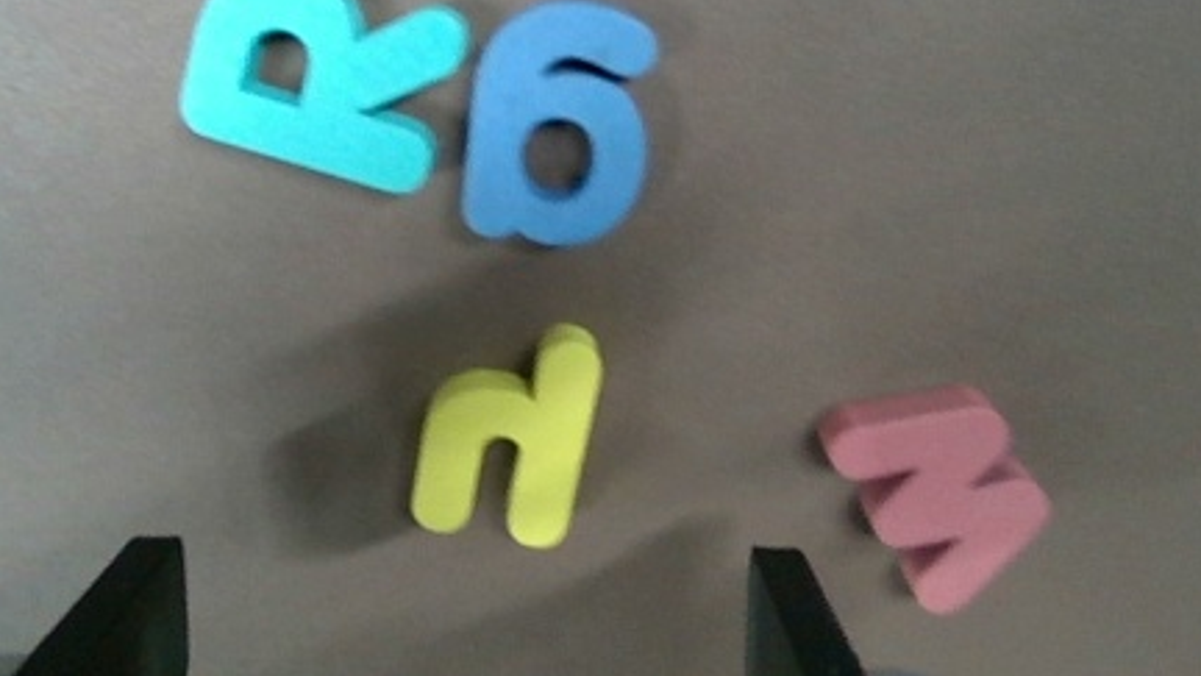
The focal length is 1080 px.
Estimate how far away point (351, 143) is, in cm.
14.3
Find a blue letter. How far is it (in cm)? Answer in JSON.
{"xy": [560, 118], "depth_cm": 14.3}
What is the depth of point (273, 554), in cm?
17.0
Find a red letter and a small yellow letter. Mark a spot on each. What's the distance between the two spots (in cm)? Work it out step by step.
Red letter: pixel (935, 491), depth ≈ 15.8 cm
Small yellow letter: pixel (512, 429), depth ≈ 15.5 cm
Difference across the image ≈ 6.3 cm
Depth difference = 15.8 - 15.5 = 0.3 cm
Distance = √(difference across the image² + depth difference²) = √(6.3² + 0.3²) = 6.3 cm
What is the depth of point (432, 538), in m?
0.17
